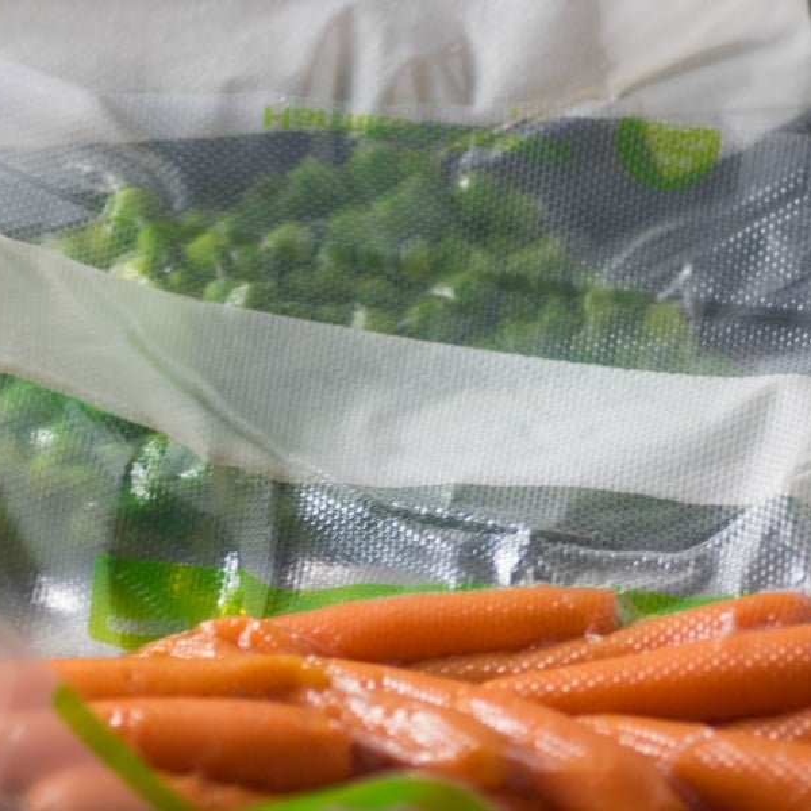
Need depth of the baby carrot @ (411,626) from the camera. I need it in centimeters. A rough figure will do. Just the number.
36

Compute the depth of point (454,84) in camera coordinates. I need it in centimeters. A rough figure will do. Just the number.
44

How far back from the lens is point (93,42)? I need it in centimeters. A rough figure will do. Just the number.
45

